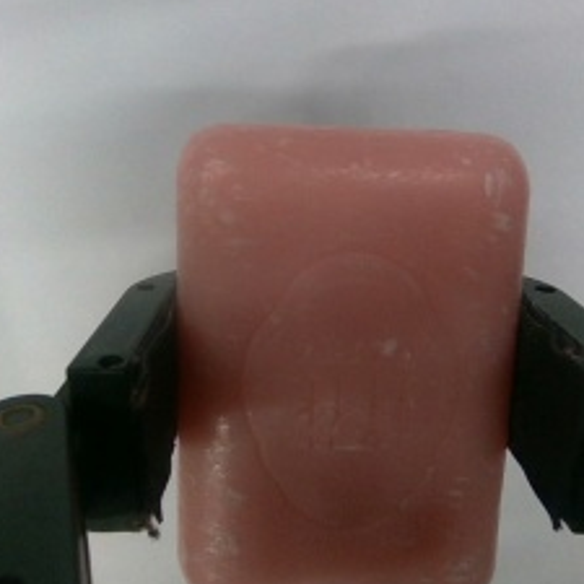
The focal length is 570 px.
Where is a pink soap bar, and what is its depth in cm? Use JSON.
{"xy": [354, 227], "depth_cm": 7.0}
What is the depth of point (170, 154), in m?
0.145
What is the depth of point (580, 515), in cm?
7.1
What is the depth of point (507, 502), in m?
0.155
